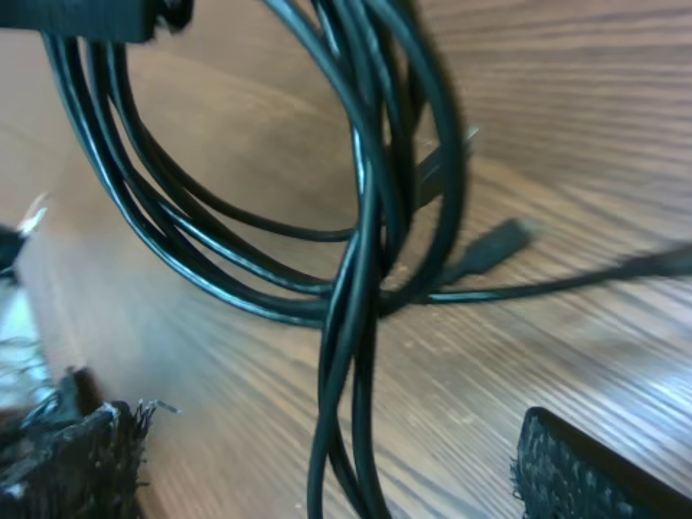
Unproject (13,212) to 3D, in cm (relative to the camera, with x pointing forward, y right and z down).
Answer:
(76.7, -55.7, -7.9)

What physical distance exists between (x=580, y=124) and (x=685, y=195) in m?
0.07

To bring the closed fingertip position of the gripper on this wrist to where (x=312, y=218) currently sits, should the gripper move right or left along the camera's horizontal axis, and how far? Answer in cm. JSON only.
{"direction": "left", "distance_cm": 2.4}

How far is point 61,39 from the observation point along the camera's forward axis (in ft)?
0.36

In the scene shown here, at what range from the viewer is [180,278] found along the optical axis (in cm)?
45.2

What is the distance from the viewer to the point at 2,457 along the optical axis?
1.117ft

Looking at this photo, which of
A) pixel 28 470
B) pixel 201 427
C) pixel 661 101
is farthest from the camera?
pixel 201 427

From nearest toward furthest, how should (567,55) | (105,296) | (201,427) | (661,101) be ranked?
(661,101), (567,55), (201,427), (105,296)

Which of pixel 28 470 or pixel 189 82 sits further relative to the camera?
pixel 189 82

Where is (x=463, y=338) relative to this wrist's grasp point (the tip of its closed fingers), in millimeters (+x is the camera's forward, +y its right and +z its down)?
(166, 67, 9)

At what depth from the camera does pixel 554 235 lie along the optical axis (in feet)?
0.81

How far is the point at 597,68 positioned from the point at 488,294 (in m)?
0.14

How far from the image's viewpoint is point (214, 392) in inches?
14.69

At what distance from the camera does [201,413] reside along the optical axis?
37.4 cm

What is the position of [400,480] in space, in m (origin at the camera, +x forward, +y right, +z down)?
(0.257, 0.030, 0.122)

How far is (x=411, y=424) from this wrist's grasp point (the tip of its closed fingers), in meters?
0.18

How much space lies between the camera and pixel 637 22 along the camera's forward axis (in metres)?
0.26

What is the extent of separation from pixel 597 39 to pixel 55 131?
0.80 meters

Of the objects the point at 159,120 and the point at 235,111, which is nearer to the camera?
the point at 235,111

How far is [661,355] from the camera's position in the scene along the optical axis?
20.4cm

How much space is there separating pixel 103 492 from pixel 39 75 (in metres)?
0.84

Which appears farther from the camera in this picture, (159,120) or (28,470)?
(159,120)

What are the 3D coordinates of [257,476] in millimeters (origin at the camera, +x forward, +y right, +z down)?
(320, -61, 149)

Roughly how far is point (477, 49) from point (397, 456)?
26.5 centimetres

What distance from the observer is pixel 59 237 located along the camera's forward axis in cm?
69.4

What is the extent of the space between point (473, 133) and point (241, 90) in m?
0.29

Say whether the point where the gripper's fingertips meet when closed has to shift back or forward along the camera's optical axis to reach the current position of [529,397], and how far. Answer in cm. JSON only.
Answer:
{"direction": "forward", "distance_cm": 13.6}
